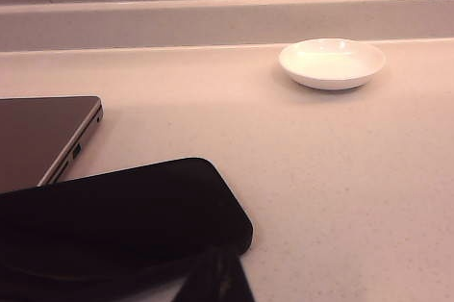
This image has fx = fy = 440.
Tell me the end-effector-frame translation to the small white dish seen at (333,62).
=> 7.3 centimetres right; 12.3 centimetres down; 33.9 centimetres forward
